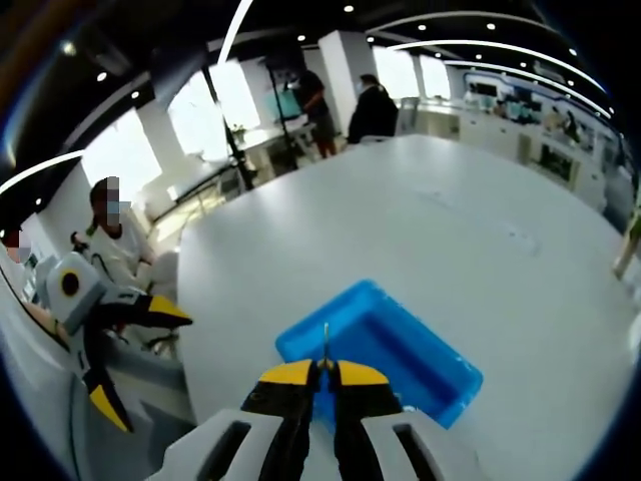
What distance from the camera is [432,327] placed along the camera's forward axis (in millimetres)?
225

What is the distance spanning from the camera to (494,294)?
227mm

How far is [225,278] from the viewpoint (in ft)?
1.238

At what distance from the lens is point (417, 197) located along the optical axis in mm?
440

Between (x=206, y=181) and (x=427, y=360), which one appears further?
(x=206, y=181)

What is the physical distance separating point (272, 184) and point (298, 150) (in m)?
1.826

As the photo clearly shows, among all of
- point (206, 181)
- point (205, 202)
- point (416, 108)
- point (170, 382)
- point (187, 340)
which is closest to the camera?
point (170, 382)

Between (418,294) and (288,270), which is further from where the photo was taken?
(288,270)

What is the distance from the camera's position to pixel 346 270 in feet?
1.074

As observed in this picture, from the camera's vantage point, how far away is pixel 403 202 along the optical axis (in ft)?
1.426

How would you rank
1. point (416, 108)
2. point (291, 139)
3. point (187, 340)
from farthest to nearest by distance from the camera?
1. point (291, 139)
2. point (416, 108)
3. point (187, 340)

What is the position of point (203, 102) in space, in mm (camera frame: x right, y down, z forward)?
(-2096, -2737, 2549)

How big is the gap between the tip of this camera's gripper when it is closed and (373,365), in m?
0.112

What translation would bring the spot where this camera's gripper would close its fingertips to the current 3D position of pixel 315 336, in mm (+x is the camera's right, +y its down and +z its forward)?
(-12, 25, 99)

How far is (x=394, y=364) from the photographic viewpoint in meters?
0.202

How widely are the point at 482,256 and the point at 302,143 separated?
2353 mm

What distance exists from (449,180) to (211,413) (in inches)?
27.45

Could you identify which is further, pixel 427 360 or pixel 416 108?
pixel 416 108

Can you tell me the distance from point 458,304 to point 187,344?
40.9 centimetres

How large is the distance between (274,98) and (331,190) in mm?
1596

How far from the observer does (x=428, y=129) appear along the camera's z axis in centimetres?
249.7

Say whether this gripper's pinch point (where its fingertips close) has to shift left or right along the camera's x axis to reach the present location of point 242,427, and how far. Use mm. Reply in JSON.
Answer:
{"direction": "left", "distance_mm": 28}

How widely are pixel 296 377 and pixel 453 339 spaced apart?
0.697ft

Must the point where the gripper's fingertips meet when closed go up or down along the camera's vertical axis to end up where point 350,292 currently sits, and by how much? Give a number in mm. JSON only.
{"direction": "up", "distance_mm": 24}

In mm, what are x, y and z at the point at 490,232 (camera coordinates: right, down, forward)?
(318, -48, 310)

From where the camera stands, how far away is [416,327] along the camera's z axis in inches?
7.15

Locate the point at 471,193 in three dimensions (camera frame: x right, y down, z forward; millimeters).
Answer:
(365, -158, 414)
